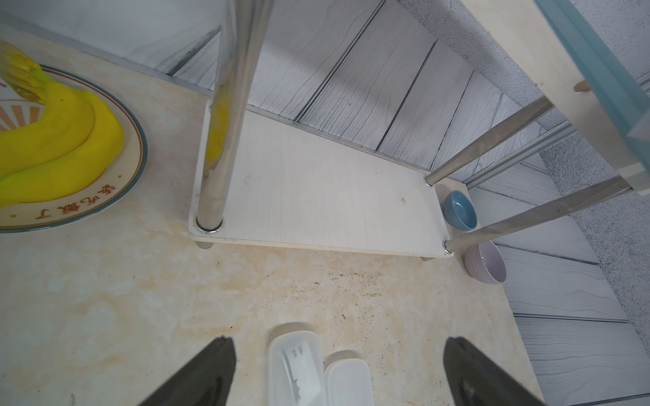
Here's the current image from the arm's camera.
To aim the arm at the banana @ 66,172, jog it 26 centimetres to the left and 2 centimetres up.
Measured left/right from the fingertips, the plate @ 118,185 sits 25 centimetres to the left.
The remaining forward travel before the fingers are even with the banana @ 66,172 is 15 centimetres.
